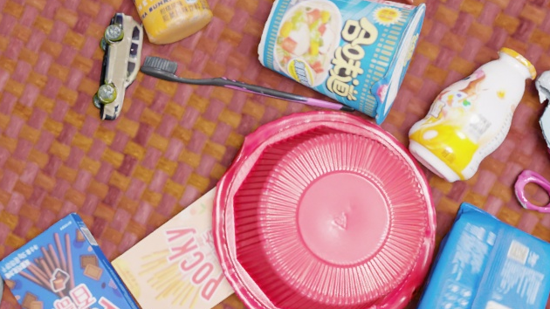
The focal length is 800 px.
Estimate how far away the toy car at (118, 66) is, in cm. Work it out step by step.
Edges: (125, 14), (112, 120)
Real span ~ 9.2 cm
Span in pixels = sqrt((125 - 112)**2 + (120 - 14)**2) = 107 px
Depth = focal length * real span / span in pixels = 800 * 9.2 / 107 = 68.8 cm
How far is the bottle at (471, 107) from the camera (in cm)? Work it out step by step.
Edges: (522, 55), (428, 169)
Real span ~ 11.8 cm
Span in pixels = sqrt((522 - 428)**2 + (169 - 55)**2) = 148 px
Depth = focal length * real span / span in pixels = 800 * 11.8 / 148 = 63.8 cm
